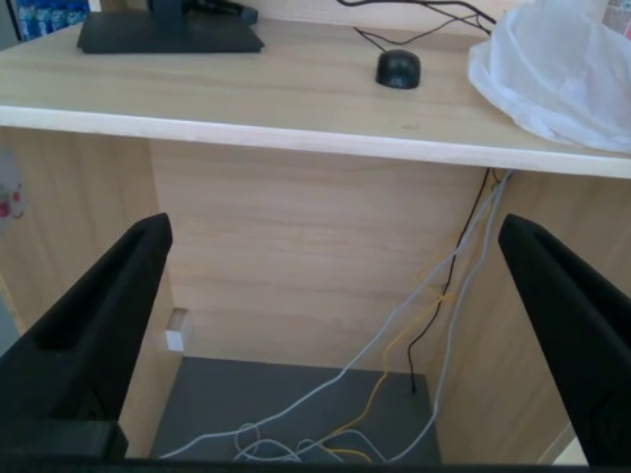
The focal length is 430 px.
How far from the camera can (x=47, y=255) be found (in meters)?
0.66

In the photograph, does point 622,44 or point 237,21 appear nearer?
point 622,44

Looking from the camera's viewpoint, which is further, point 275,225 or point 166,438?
point 166,438

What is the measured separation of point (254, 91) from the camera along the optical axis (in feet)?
1.52

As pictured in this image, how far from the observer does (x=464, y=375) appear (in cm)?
106.2

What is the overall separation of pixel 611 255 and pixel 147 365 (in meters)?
1.00

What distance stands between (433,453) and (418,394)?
0.17 m

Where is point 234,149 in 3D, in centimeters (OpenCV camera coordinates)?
(-17.4, -18.4, 90.7)

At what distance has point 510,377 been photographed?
855mm

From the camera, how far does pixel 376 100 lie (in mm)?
470

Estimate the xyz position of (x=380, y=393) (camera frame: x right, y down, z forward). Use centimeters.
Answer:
(19.3, 47.4, 127.9)

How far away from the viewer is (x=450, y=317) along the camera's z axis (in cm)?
116.8

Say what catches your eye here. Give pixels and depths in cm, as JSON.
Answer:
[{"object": "white shopping bag", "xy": [597, 79], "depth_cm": 36.9}, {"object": "mouse", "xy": [397, 68], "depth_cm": 50.6}]

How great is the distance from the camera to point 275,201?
98.5 centimetres

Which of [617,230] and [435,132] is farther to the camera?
[617,230]

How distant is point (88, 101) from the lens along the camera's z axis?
40.1 cm

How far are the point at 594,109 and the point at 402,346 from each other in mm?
991

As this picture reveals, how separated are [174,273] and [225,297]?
154 mm
